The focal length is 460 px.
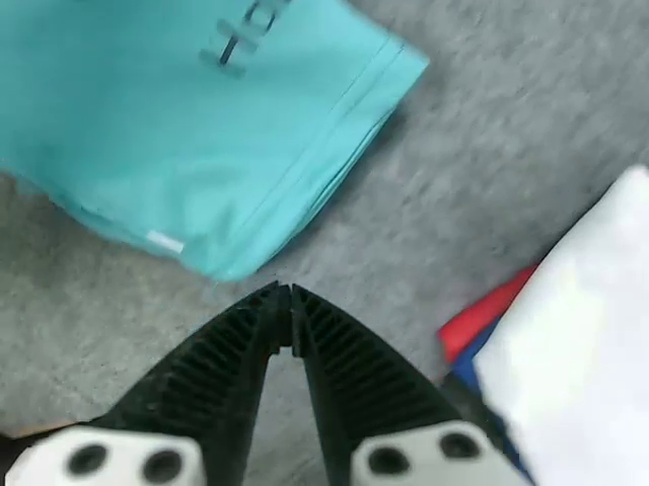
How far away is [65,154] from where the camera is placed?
8.56 inches

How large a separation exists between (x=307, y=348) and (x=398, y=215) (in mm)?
138

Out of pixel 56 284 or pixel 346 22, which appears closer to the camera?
pixel 346 22

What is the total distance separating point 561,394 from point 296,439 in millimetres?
155

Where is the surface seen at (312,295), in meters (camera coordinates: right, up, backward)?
(-0.002, -0.017, -0.130)

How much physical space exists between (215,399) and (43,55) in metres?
0.186

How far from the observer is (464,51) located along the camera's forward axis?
0.710 ft

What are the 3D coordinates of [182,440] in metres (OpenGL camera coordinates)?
(-0.022, -0.034, -0.076)

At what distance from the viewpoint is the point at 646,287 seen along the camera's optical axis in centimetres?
20.2

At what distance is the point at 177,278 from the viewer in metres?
0.246

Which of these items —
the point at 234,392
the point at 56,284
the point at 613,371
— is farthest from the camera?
the point at 56,284

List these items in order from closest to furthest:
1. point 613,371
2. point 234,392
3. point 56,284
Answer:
point 234,392 → point 613,371 → point 56,284

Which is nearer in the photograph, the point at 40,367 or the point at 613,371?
the point at 613,371

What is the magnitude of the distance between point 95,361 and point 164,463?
213 millimetres

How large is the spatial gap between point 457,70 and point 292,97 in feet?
0.260

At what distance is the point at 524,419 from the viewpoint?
7.66 inches

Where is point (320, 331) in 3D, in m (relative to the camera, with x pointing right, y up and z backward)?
(0.001, -0.024, -0.115)

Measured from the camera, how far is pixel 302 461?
287 mm

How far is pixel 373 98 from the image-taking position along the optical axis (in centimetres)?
21.9

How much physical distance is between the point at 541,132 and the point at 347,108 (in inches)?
3.87

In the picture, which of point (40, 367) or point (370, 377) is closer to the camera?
point (370, 377)

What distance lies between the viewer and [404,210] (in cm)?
23.9

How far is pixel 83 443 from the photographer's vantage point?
7.5 cm
